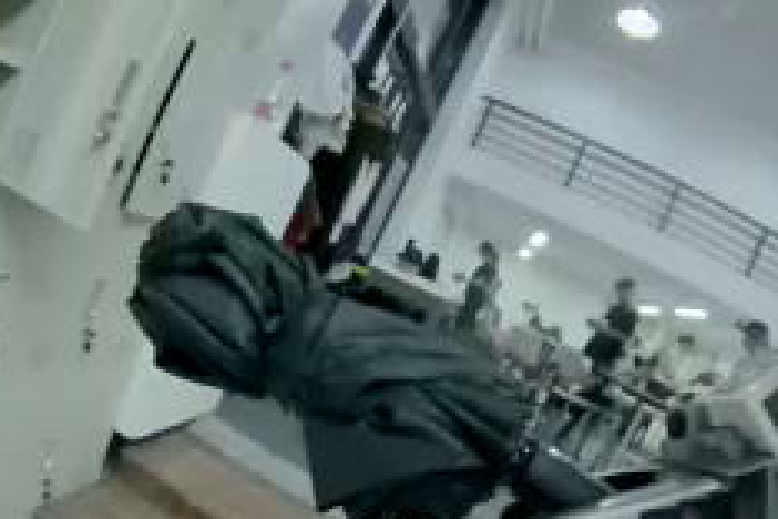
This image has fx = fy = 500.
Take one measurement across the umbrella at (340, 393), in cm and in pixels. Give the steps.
True size ≈ 20.6 cm
Endpoints: (136, 278), (501, 484)
Apparent size = √((501 − 136)² + (484 − 278)²) = 419 px
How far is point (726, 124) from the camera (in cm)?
518.1
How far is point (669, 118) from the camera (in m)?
5.431
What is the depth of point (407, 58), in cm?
402.1
